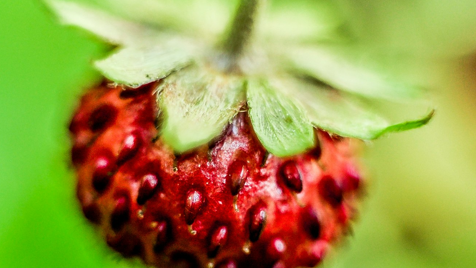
**In this picture, how far from the camera is the calyx (centimeters)? A rough figure will do.**
4

